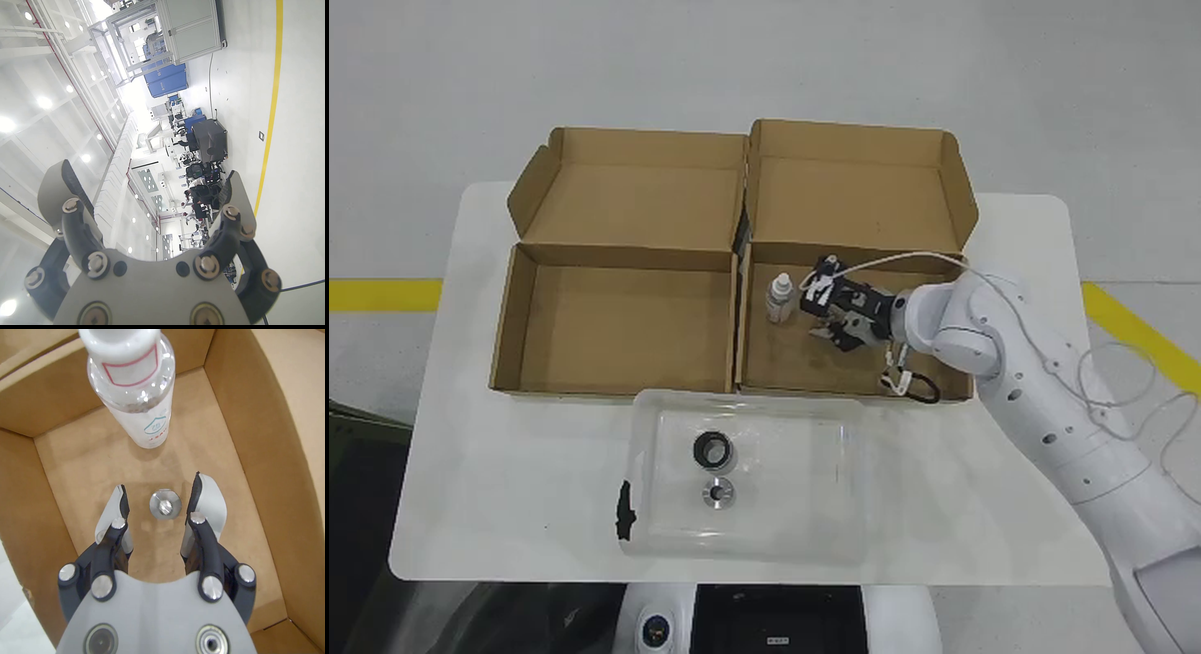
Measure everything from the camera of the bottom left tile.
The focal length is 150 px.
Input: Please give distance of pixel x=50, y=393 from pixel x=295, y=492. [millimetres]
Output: 212 millimetres
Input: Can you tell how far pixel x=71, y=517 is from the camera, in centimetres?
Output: 16.3 centimetres
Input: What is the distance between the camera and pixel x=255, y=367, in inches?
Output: 3.7 inches
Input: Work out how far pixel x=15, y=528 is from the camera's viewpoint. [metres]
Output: 0.112 metres
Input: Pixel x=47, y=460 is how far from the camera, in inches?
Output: 6.3 inches
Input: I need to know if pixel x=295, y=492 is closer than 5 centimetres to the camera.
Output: no
